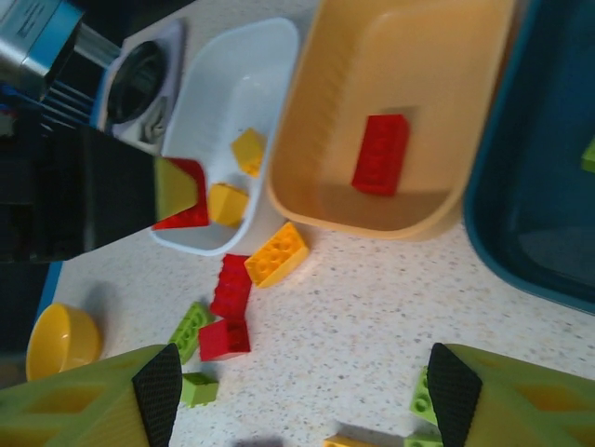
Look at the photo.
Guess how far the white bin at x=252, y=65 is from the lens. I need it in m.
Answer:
0.439m
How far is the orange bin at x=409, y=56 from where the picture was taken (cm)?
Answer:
33.2cm
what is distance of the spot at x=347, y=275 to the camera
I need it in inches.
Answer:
12.5in
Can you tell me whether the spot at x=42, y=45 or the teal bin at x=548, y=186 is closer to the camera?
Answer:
The spot at x=42, y=45
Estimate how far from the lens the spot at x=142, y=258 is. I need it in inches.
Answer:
19.6in
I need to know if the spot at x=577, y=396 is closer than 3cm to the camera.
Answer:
No
